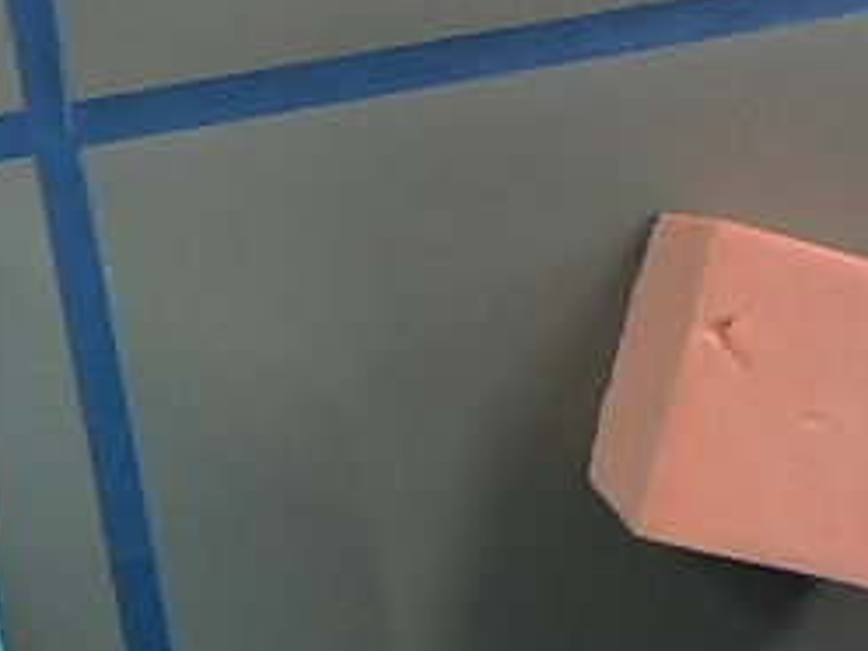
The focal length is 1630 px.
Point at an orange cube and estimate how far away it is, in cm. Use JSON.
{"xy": [810, 397], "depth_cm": 30.3}
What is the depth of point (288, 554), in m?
0.357
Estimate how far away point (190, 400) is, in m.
0.353
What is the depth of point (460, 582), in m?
0.361
